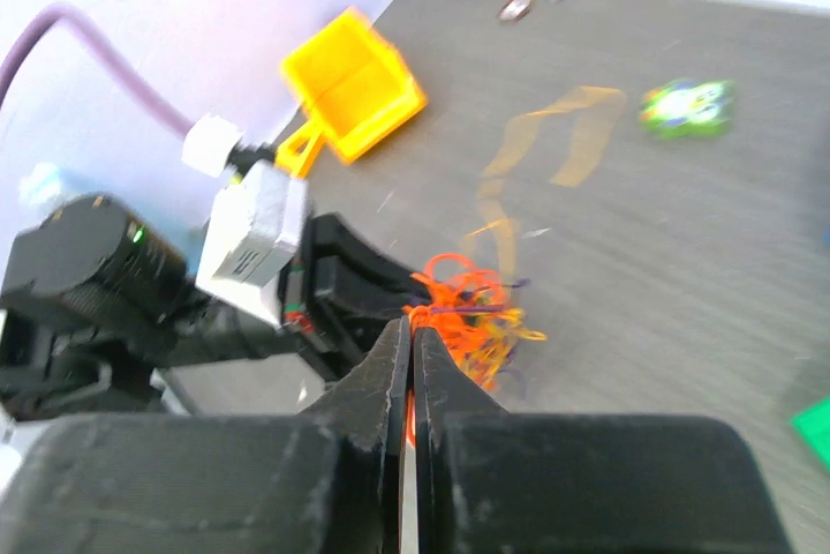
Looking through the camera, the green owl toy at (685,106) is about 18.3 in away.
